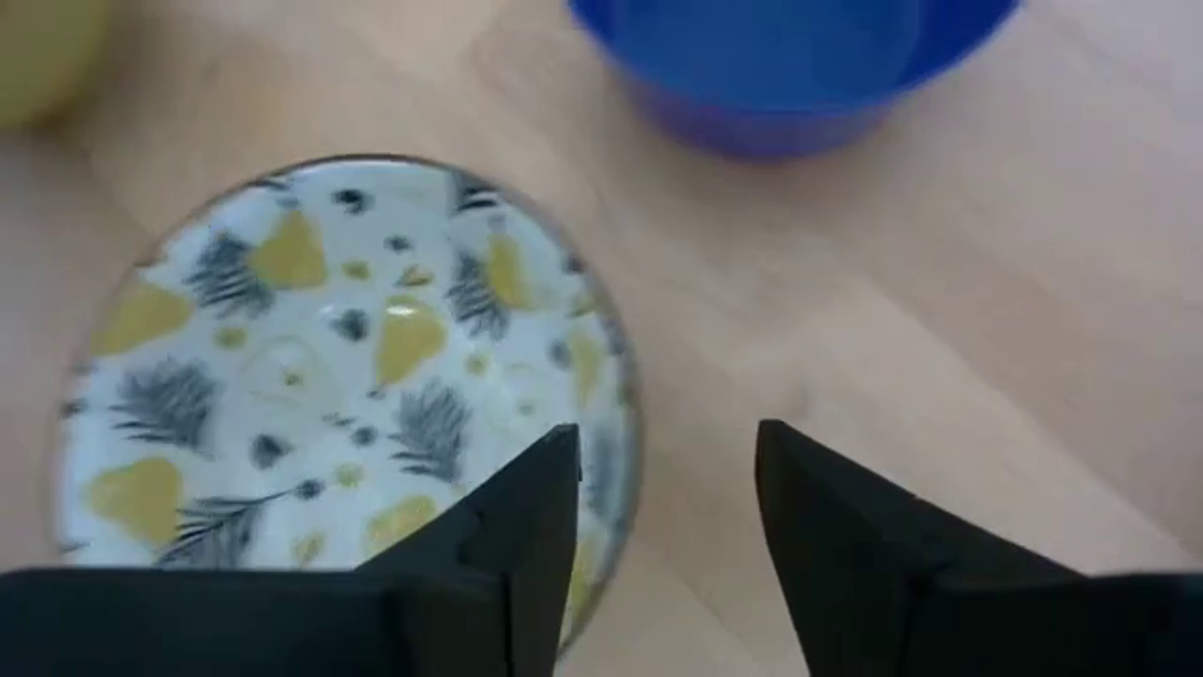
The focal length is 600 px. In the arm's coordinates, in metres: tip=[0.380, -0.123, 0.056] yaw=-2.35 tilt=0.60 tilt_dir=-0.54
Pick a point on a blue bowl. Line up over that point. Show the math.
Blue bowl: at (765, 76)
Going straight down, the gripper lands at: (679, 453)
Error right in the image ≈ 0.029 m
Error up in the image ≈ 0.114 m
Image right, in the arm's axes = (cos(yaw), sin(yaw)) = (cos(-2.35), sin(-2.35)) = (-0.703, -0.711)
Image up, in the arm's axes = (-sin(yaw), cos(yaw)) = (0.711, -0.703)
Move = error right × image right + error up × image up = 0.029 × (-0.703, -0.711) + 0.114 × (0.711, -0.703) = (0.061, -0.101) m
Goal = tip + move = (0.380, -0.123) + (0.061, -0.101) = (0.441, -0.224) m
Length of the move = √(0.061² + (-0.101)²) = 0.118 m
Lined up already (within 0.02 m)? 0.118 ≥ 0.02, so no
